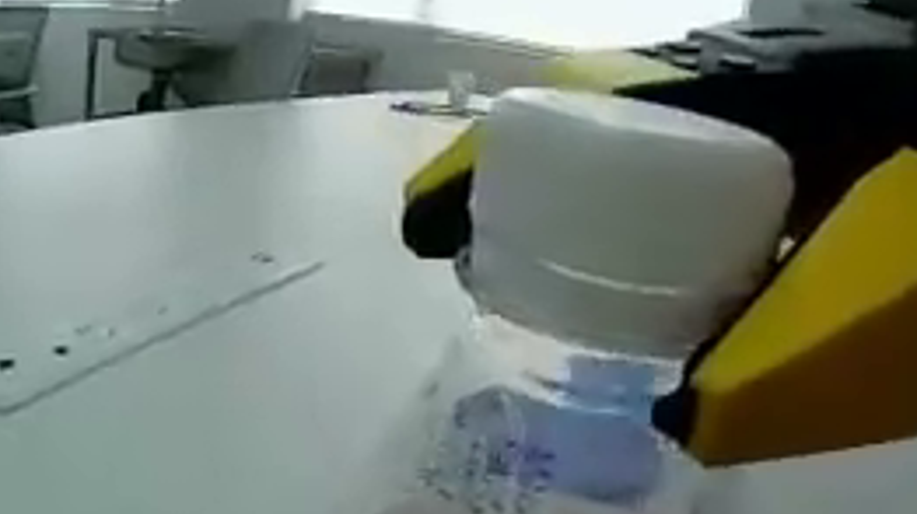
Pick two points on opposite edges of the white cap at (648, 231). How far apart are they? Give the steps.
True size: about 3.0 cm
Opposite edges: (469, 199), (775, 254)
Size in the image = sqrt((775 - 469)^2 + (254 - 199)^2) = 311 px
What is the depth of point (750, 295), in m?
0.066
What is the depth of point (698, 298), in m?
0.065
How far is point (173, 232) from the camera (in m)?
0.548
